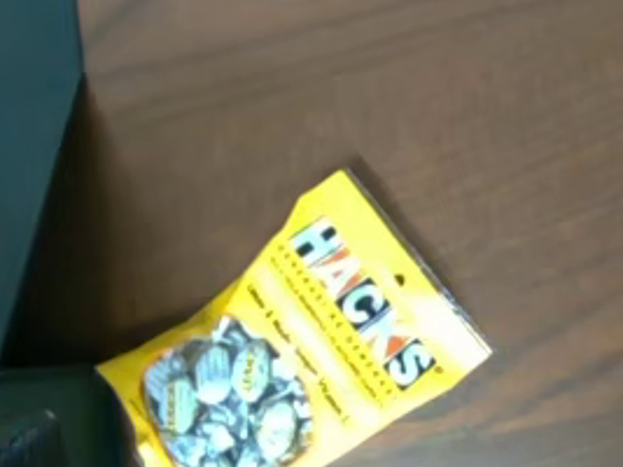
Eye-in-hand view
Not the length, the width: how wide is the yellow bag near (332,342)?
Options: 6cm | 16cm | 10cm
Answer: 10cm
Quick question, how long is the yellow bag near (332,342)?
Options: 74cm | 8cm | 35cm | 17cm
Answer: 17cm
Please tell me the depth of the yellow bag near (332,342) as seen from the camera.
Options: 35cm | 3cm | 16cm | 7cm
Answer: 35cm
